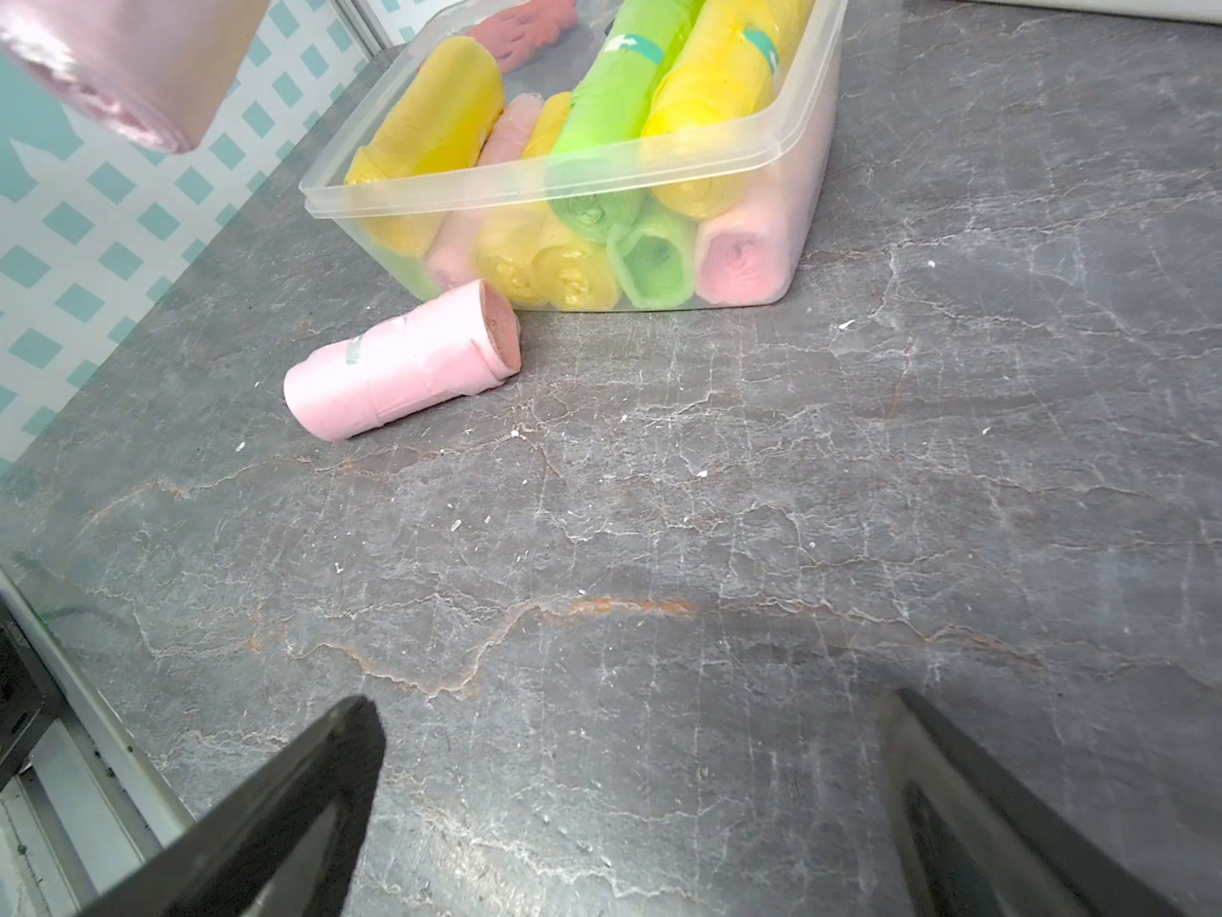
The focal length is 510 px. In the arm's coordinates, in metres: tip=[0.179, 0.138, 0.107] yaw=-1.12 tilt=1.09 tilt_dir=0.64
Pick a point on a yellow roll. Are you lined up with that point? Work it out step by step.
Yellow roll: pixel (433, 131)
Going straight down, the gripper lands at: (729, 774)
Gap right in the picture ≈ -0.129 m
Gap up in the picture ≈ 0.309 m
Picture right, in the arm's axes = (cos(yaw), sin(yaw)) = (cos(-1.12), sin(-1.12)) = (0.436, -0.900)
Picture up, in the arm's axes = (-sin(yaw), cos(yaw)) = (0.900, 0.436)
Move = gap right × picture right + gap up × picture up = -0.129 × (0.436, -0.900) + 0.309 × (0.900, 0.436) = (0.222, 0.251) m
New position = tip + move = (0.179, 0.138) + (0.222, 0.251) = (0.401, 0.389) m
Distance to move = √(0.222² + 0.251²) = 0.335 m
Lined up (within 0.02 m)? 0.335 ≥ 0.02, so no
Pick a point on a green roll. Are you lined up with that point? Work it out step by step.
Green roll: pixel (652, 250)
Going straight down, the gripper lands at: (729, 774)
Gap right in the picture ≈ -0.006 m
Gap up in the picture ≈ 0.199 m
Picture right, in the arm's axes = (cos(yaw), sin(yaw)) = (cos(-1.12), sin(-1.12)) = (0.436, -0.900)
Picture up, in the arm's axes = (-sin(yaw), cos(yaw)) = (0.900, 0.436)
Move = gap right × picture right + gap up × picture up = -0.006 × (0.436, -0.900) + 0.199 × (0.900, 0.436) = (0.176, 0.092) m
New position = tip + move = (0.179, 0.138) + (0.176, 0.092) = (0.355, 0.230) m
Distance to move = √(0.176² + 0.092²) = 0.199 m
Lined up (within 0.02 m)? 0.199 ≥ 0.02, so no
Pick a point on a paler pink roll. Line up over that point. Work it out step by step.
Paler pink roll: pixel (138, 62)
Going straight down, the gripper lands at: (729, 774)
Gap right in the picture ≈ -0.121 m
Gap up in the picture ≈ 0.157 m
Picture right, in the arm's axes = (cos(yaw), sin(yaw)) = (cos(-1.12), sin(-1.12)) = (0.436, -0.900)
Picture up, in the arm's axes = (-sin(yaw), cos(yaw)) = (0.900, 0.436)
Move = gap right × picture right + gap up × picture up = -0.121 × (0.436, -0.900) + 0.157 × (0.900, 0.436) = (0.089, 0.177) m
New position = tip + move = (0.179, 0.138) + (0.089, 0.177) = (0.268, 0.315) m
Distance to move = √(0.089² + 0.177²) = 0.198 m
Lined up before moving (within 0.02 m)? 0.198 ≥ 0.02, so no
